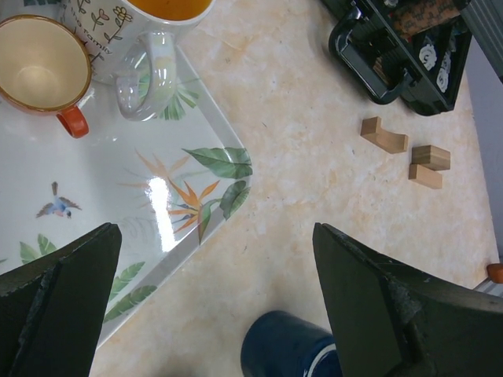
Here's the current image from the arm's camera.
(1) Suppose the picture is rotated 180 degrees. Which side of the gripper would the orange mug at x=34, y=54 then be on, left or right?
(A) left
(B) right
Solution: (B) right
(2) In top-left-origin pixel coordinates, is the y of the orange handle at x=71, y=118 minus the y of the orange mug at x=34, y=54 positive or negative?
(A) positive
(B) negative
Solution: (A) positive
(3) Quick one, camera's view: which side of the orange mug at x=34, y=54 is closer to the gripper, right or left?
(A) left
(B) right
Solution: (B) right
